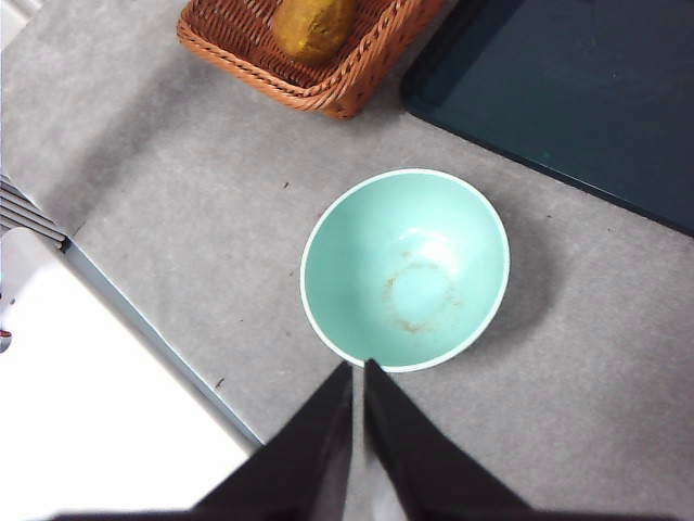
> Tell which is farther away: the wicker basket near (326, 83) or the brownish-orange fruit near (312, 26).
The brownish-orange fruit.
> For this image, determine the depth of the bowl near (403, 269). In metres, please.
0.328 metres.
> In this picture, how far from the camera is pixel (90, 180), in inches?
18.7 inches.
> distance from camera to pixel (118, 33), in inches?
21.5 inches.
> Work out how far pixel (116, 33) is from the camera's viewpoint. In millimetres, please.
549 millimetres.
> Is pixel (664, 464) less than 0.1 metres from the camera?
No.
